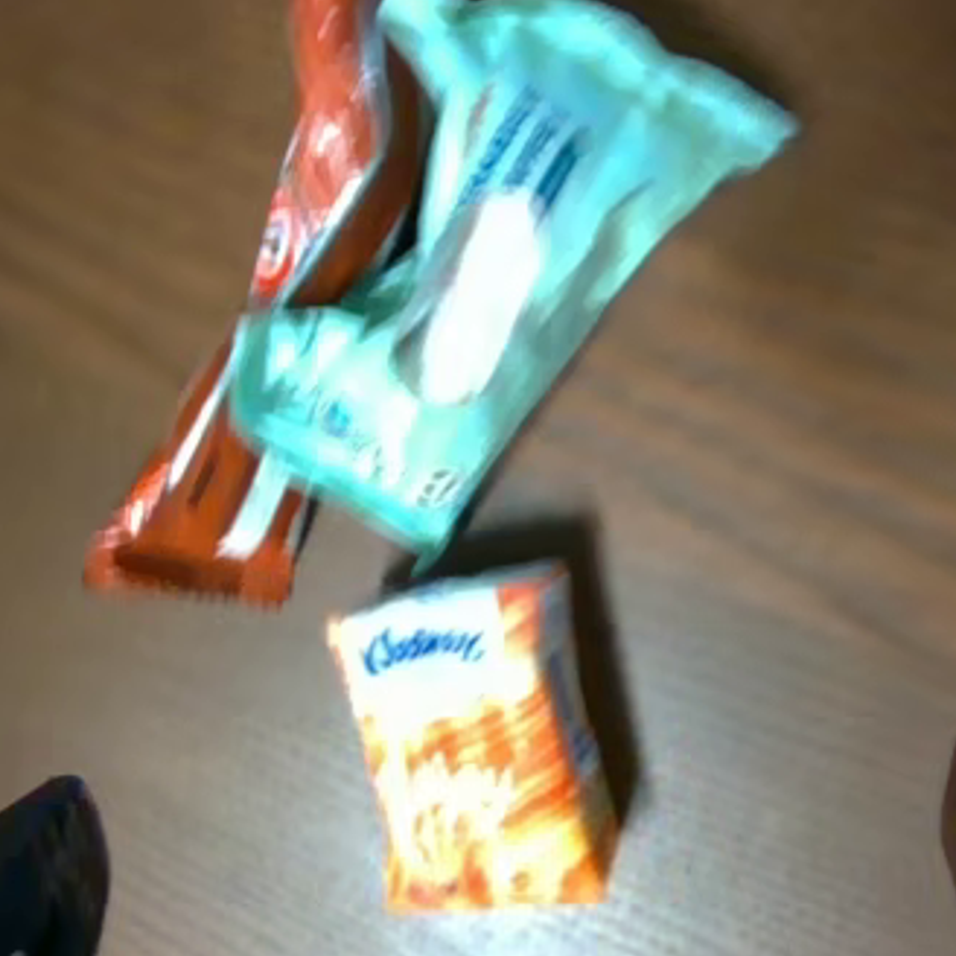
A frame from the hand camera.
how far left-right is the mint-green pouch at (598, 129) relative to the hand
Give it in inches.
Right: 0.7 inches

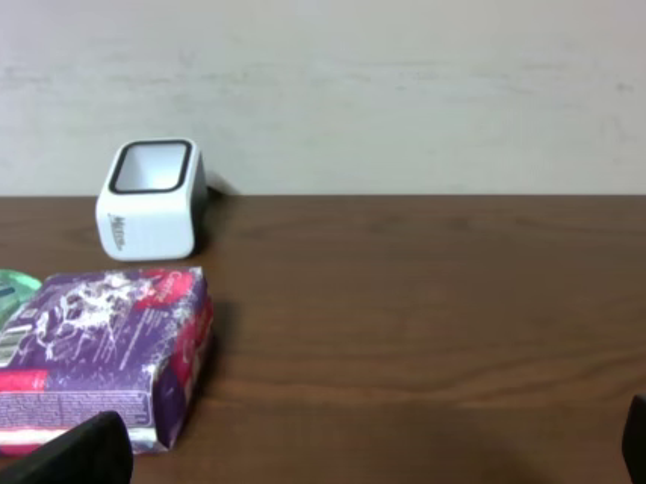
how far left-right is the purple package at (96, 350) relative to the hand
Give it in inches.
Left: 6.2 inches

